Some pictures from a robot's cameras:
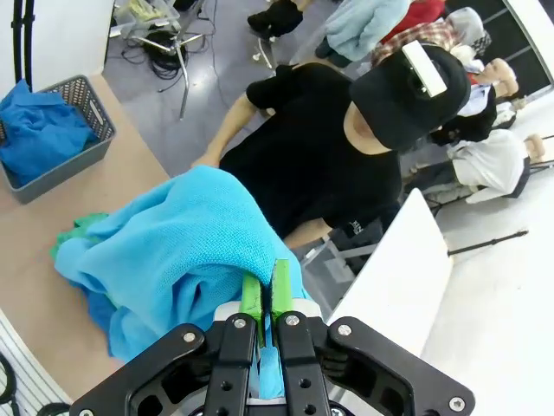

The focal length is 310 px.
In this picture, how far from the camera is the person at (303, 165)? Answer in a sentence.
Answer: Its depth is about 2.6 feet.
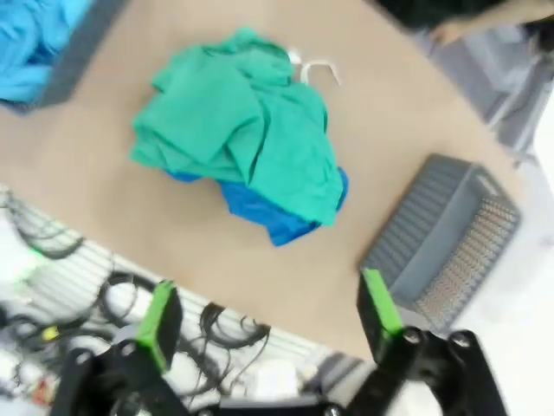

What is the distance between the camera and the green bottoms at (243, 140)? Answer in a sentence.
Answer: I'd say 1.2 feet.
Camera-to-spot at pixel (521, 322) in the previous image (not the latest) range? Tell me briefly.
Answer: Depth: 4.8 feet.
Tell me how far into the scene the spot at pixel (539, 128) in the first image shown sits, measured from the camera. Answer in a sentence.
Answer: The camera is 10.7 feet from the spot at pixel (539, 128) in the first image shown.
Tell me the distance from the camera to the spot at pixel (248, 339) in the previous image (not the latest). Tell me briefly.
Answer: Maybe 0.3 feet.
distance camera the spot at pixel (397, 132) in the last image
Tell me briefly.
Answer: 1.7 feet.
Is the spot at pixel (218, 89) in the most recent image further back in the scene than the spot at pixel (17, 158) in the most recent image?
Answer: no
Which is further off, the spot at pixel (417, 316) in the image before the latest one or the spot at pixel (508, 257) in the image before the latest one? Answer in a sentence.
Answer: The spot at pixel (508, 257) in the image before the latest one is further away.
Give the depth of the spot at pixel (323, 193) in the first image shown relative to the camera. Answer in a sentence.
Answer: The camera is 2.6 feet from the spot at pixel (323, 193) in the first image shown.
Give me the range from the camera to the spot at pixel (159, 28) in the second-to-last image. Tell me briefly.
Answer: Close to 6.6 feet.
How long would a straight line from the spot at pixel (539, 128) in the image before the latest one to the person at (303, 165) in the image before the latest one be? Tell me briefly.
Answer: roughly 15.1 feet
